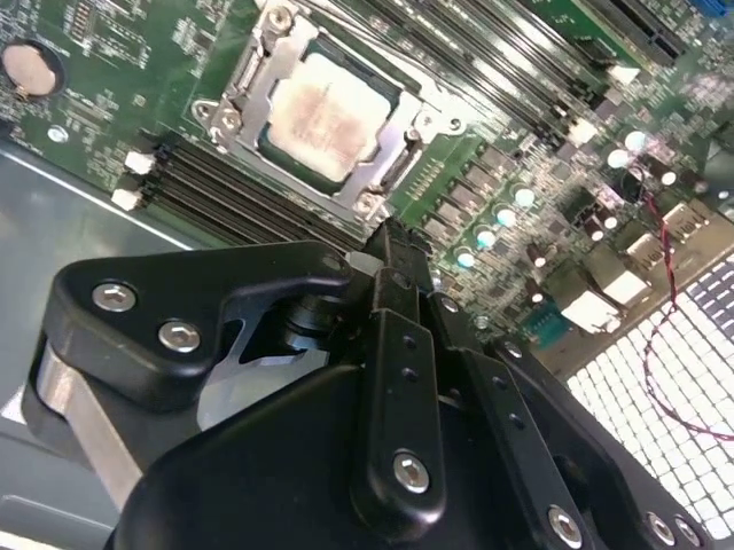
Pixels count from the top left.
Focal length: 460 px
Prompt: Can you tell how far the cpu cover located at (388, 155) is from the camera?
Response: approximately 19.8 cm

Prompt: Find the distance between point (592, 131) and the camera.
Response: approximately 17.8 cm

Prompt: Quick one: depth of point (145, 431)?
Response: approximately 6.4 cm

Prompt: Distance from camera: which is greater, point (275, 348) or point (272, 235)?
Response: point (272, 235)

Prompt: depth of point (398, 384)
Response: approximately 7.8 cm

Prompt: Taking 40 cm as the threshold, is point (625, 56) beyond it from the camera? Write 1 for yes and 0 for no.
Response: 0

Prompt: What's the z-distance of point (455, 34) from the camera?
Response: approximately 17.5 cm

